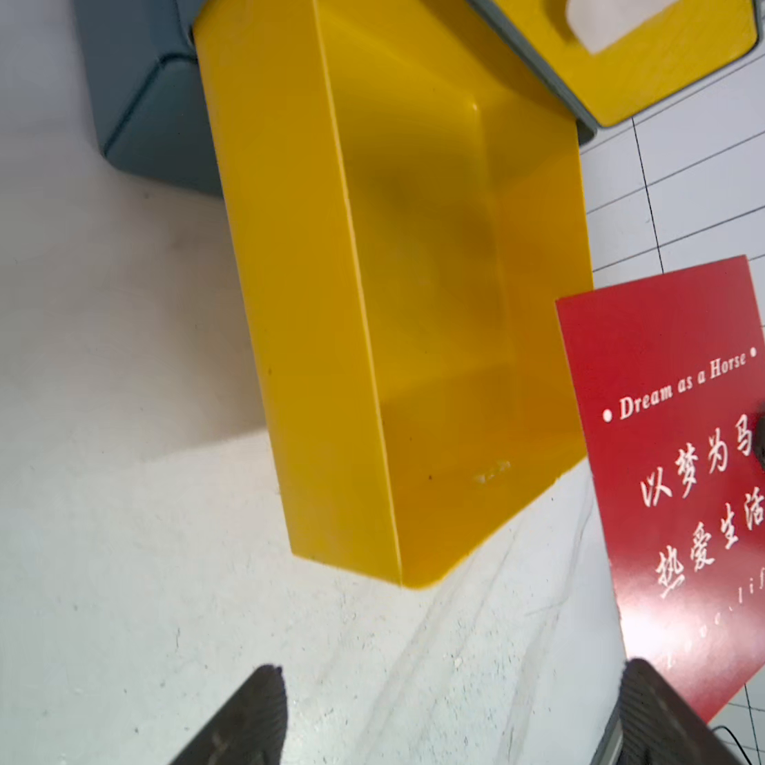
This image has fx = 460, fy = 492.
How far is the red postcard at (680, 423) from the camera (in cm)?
14.6
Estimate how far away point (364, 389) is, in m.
0.128
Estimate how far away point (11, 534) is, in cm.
15.4
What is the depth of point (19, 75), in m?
0.174
